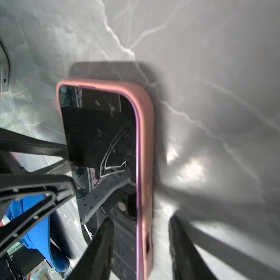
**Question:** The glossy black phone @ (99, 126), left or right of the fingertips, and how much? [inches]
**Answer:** left by 0.9

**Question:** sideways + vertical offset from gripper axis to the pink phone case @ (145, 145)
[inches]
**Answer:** right by 0.2, then up by 1.9

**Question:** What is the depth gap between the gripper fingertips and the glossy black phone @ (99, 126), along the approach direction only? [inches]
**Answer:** 1.0

